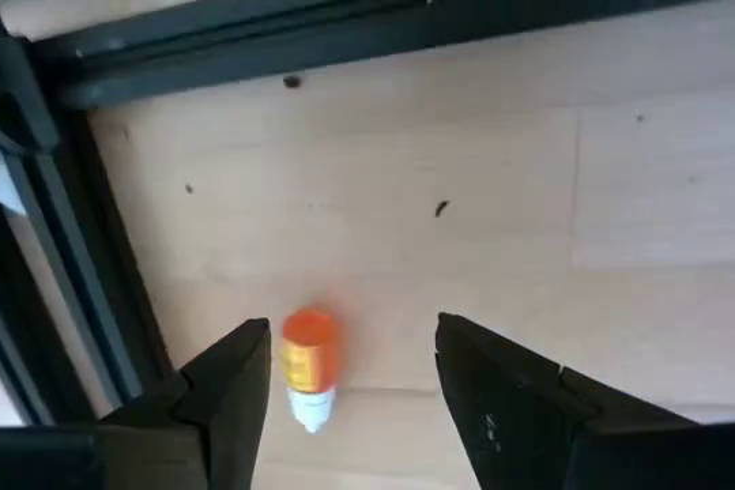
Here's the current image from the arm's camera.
Do you know how wide the small orange bottle near (x=312, y=328) is in millimeters? Just the number. -> 18
Using depth, how far is the small orange bottle near (x=312, y=328) from the white cap near (x=312, y=403) in millimeters? Just the number. -> 28
